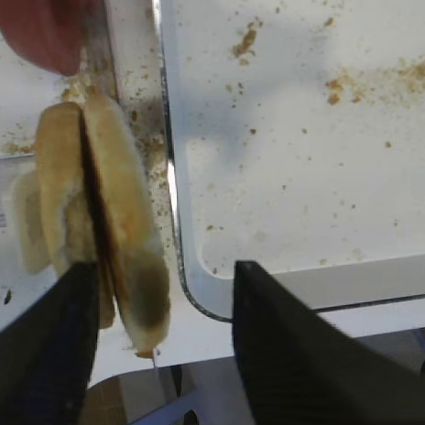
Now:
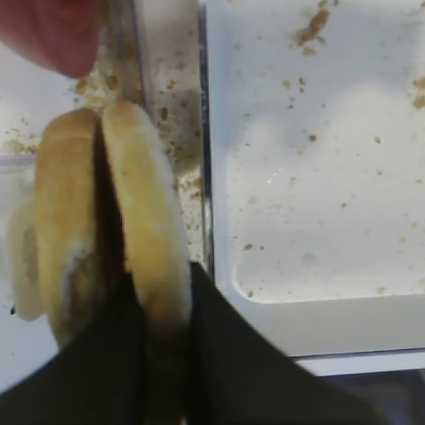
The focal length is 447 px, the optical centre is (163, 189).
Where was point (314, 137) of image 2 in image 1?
[254, 131]
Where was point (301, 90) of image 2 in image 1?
[241, 92]
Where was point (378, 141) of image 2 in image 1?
[305, 132]
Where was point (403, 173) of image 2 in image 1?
[328, 158]
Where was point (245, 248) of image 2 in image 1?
[207, 229]
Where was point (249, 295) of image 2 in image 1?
[214, 272]
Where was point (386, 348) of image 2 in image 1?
[330, 306]
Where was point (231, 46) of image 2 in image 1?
[184, 59]
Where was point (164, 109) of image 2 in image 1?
[134, 112]
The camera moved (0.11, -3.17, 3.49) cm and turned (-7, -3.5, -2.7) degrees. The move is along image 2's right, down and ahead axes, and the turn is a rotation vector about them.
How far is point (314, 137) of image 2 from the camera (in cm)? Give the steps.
Same point in image 1: (254, 131)
Lens distortion: small
With the camera's turn undone = (254, 131) rotated by (7, 3.5, 2.7) degrees = (289, 78)
Disparity in y = 78 - 137 = -59 px
Pixels from centre = 78 - 189 = -111 px
Depth = (focal length * move down - pixels from centre * move ahead) / disparity = (447 * (-3.17) - (-111) * 3.49) / (-59) = (-1416.99 - (-387.39)) / (-59) = -1029.6 / (-59) = 17.5 cm
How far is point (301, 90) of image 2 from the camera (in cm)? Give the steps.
Same point in image 1: (241, 92)
Lens distortion: small
With the camera's turn undone = (241, 92) rotated by (7, 3.5, 2.7) degrees = (279, 36)
Disparity in y = 36 - 90 = -54 px
Pixels from centre = 36 - 189 = -153 px
Depth = (focal length * move down - pixels from centre * move ahead) / disparity = (447 * (-3.17) - (-153) * 3.49) / (-54) = (-1416.99 - (-533.97)) / (-54) = -883.02 / (-54) = 16.4 cm
